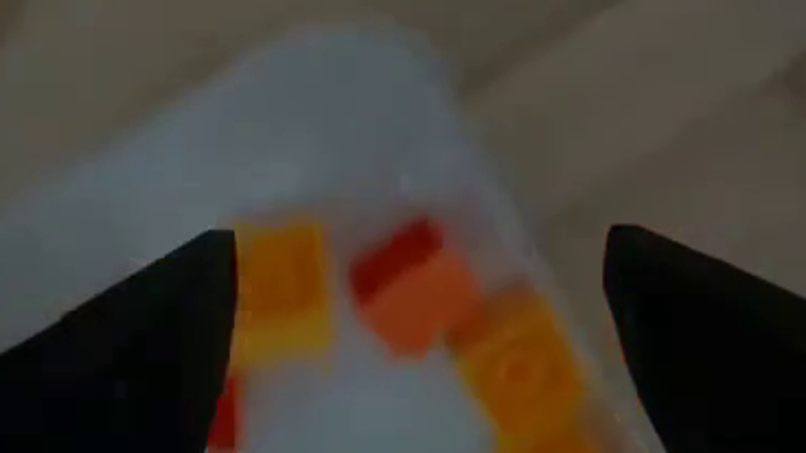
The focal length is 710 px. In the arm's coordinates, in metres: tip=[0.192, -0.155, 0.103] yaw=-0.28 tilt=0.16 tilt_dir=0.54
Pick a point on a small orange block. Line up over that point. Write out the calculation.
Small orange block: at (520, 368)
Where the gripper would land: (355, 111)
Offset right in the picture ≈ 0.040 m
Offset up in the picture ≈ -0.063 m
Picture right, in the arm's axes = (cos(yaw), sin(yaw)) = (cos(-0.28), sin(-0.28)) = (0.961, -0.276)
Picture up, in the arm's axes = (-sin(yaw), cos(yaw)) = (0.276, 0.961)
Move = offset right × picture right + offset up × picture up = 0.040 × (0.961, -0.276) + (-0.063) × (0.276, 0.961) = (0.021, -0.072) m
Target = tip + move = (0.192, -0.155) + (0.021, -0.072) = (0.213, -0.227) m
Length of the move = √(0.021² + (-0.072)²) = 0.075 m
Lined up already (within 0.02 m)? 0.075 ≥ 0.02, so no
